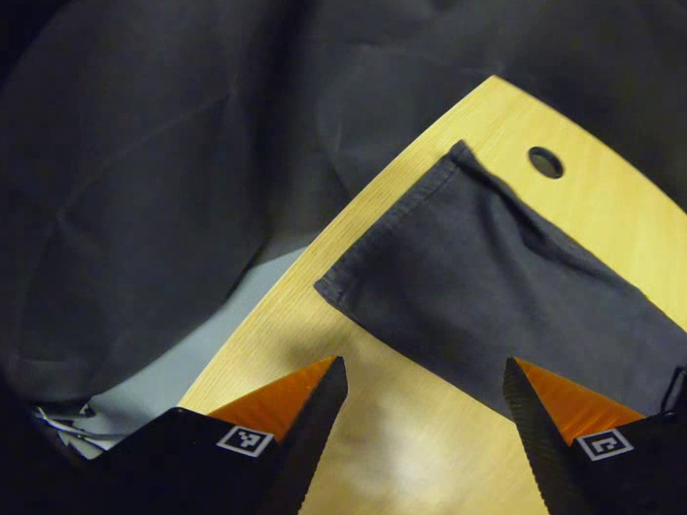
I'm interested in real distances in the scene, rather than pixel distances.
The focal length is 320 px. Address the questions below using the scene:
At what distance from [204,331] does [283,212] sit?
562mm

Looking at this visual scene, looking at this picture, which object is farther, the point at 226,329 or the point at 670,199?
the point at 226,329

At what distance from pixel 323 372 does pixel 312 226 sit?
778mm

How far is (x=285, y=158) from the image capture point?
57.5 centimetres

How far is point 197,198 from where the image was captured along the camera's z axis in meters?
0.49

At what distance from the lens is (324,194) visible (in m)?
0.77

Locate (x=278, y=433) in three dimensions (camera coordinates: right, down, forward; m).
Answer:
(-0.026, 0.066, 0.088)

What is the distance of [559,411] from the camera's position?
0.08 meters

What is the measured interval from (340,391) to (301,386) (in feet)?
0.10

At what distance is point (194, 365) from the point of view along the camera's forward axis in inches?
36.73

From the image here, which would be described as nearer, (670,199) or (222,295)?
(670,199)

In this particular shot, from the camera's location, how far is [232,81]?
1.148 feet

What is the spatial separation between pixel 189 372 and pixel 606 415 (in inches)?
45.04

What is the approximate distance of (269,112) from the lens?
0.45 m

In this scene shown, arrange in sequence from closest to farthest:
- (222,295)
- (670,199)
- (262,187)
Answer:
(670,199) < (262,187) < (222,295)

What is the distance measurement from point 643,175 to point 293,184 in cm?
70.8

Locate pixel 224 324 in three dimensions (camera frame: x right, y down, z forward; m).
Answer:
(-0.402, 0.248, 0.962)

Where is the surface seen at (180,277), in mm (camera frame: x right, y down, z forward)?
(-374, 56, 634)

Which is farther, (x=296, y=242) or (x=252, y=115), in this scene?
(x=296, y=242)

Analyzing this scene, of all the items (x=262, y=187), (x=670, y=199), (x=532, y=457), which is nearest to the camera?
(x=532, y=457)

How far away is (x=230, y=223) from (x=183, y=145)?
0.26m

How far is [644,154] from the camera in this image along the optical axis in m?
0.30

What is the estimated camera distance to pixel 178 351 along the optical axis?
93.9cm
